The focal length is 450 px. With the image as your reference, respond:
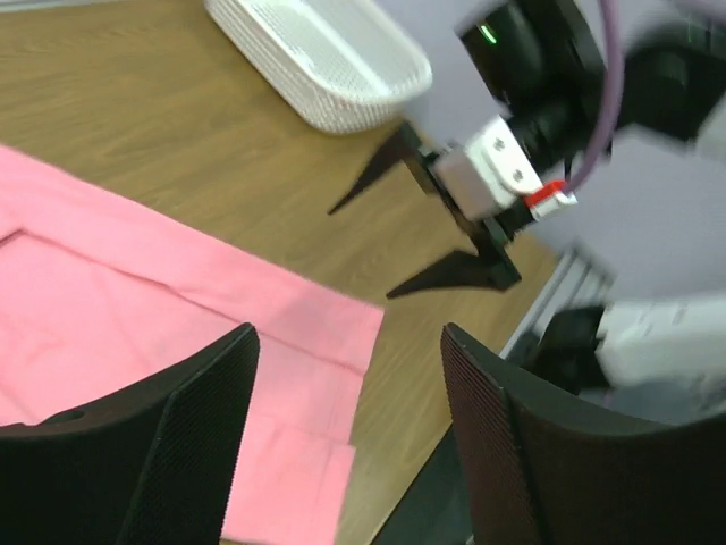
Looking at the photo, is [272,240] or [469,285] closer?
[469,285]

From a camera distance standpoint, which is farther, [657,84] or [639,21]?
[639,21]

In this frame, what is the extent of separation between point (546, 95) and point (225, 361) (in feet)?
0.901

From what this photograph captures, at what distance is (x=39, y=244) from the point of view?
1.297 ft

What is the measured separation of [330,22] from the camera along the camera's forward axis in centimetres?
73.9

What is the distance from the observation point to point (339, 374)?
17.55 inches

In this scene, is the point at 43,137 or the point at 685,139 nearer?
the point at 685,139

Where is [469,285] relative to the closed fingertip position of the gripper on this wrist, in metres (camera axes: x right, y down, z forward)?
(0.082, -0.011, 0.179)

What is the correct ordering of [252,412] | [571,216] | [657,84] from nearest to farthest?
[657,84] → [252,412] → [571,216]

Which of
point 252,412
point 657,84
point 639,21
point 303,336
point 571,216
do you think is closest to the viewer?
point 657,84

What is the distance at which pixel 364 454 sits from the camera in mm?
415

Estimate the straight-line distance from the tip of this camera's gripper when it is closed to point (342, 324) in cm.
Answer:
32.7

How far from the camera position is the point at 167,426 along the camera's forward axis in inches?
3.28

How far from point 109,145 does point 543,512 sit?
0.541 meters

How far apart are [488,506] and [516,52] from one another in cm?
27.4

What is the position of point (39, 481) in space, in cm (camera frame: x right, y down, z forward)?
(-3.9, 2.4, 5.3)

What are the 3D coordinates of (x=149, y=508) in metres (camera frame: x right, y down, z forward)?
(-0.038, 0.040, 0.076)

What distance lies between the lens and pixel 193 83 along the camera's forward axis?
0.567 m

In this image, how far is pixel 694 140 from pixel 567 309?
9.00 inches

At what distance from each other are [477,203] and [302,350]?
0.263 meters

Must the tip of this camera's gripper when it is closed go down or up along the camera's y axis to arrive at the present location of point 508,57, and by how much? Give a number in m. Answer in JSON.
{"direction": "up", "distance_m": 0.158}

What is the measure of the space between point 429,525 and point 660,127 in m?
0.366

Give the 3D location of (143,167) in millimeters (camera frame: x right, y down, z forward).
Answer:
(-242, -121, 478)

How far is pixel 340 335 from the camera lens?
1.535ft

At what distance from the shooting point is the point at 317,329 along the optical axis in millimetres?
460

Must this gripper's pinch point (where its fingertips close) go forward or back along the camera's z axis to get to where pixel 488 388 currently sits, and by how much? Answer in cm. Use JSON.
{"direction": "back", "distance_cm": 5.5}

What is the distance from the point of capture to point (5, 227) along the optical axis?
385 mm
